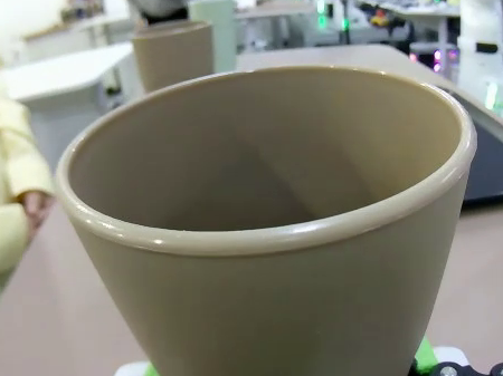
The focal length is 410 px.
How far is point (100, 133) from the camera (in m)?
0.10
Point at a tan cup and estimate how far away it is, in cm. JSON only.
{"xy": [173, 50], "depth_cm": 36.6}
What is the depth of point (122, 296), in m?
0.07
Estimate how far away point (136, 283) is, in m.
0.06
